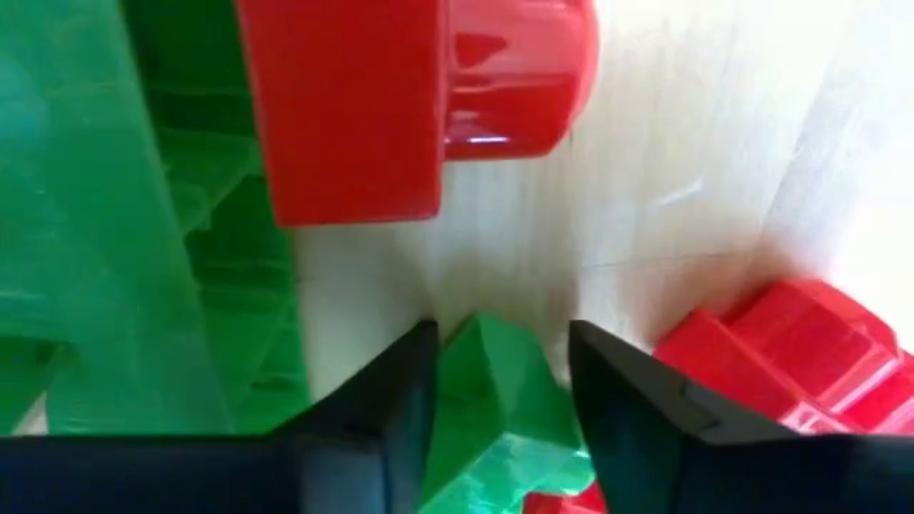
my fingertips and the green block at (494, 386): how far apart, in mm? Approximately 22 mm.
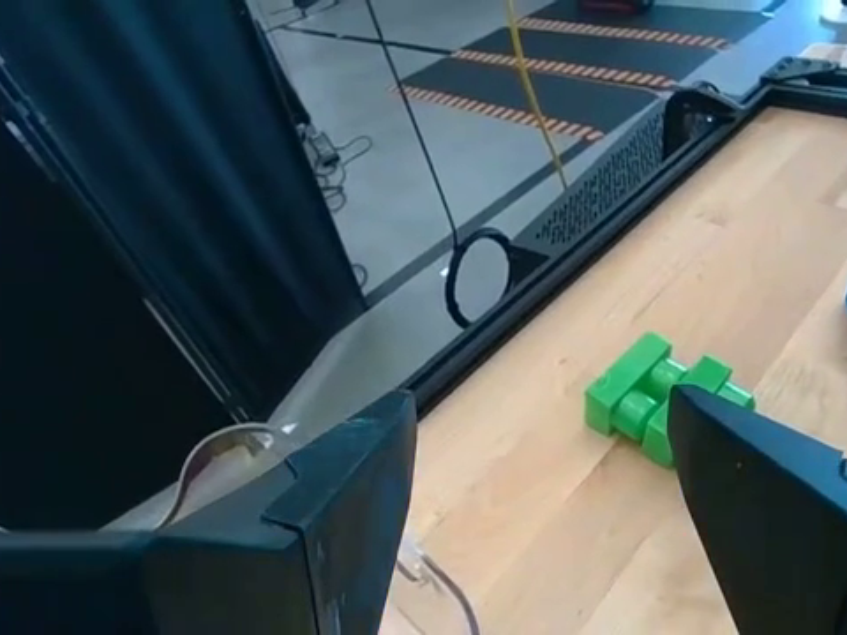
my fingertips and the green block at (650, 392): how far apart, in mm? Approximately 252 mm.
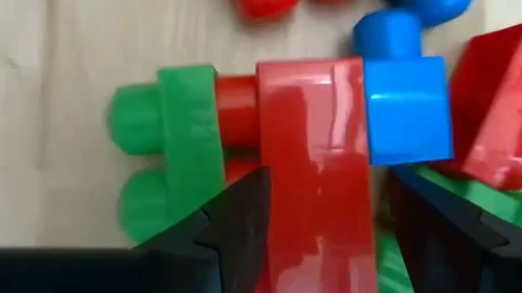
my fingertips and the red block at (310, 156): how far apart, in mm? Approximately 10 mm.
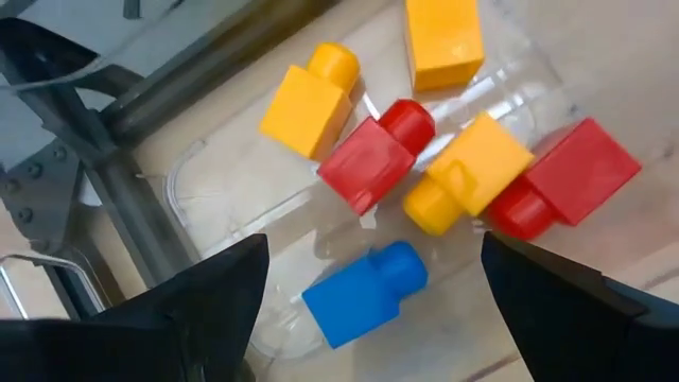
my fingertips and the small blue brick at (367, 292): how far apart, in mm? Approximately 67 mm.
